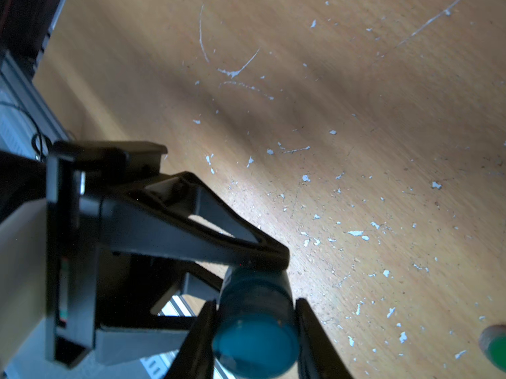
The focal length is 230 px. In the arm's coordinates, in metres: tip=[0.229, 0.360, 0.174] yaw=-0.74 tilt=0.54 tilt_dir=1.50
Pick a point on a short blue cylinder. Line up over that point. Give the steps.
Short blue cylinder: at (255, 336)
Going straight down, the gripper lands at: (249, 312)
Error right in the picture ≈ 0.008 m
Error up in the picture ≈ 0.002 m
Picture right, in the arm's axes = (cos(yaw), sin(yaw)) = (cos(-0.74), sin(-0.74)) = (0.738, -0.674)
Picture up, in the arm's axes = (-sin(yaw), cos(yaw)) = (0.674, 0.738)
Move = error right × picture right + error up × picture up = 0.008 × (0.738, -0.674) + 0.002 × (0.674, 0.738) = (0.007, -0.004) m
New position = tip + move = (0.229, 0.360) + (0.007, -0.004) = (0.236, 0.356) m
Length of the move = √(0.007² + (-0.004)²) = 0.008 m
Lined up before moving (within 0.02 m)? 0.008 < 0.02, so yes
